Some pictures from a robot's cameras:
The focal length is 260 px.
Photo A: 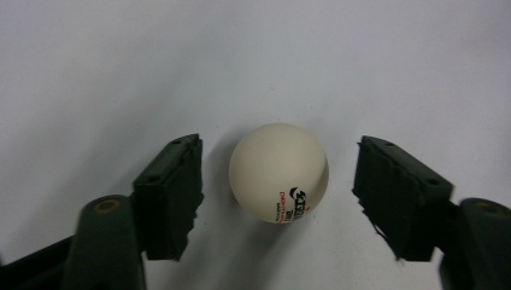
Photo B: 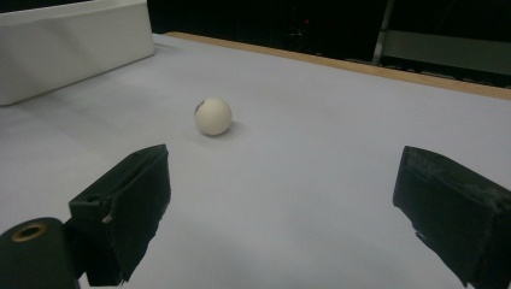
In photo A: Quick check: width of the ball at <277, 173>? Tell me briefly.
Measured across, the ball at <277, 173> comes to 3.7 centimeters.
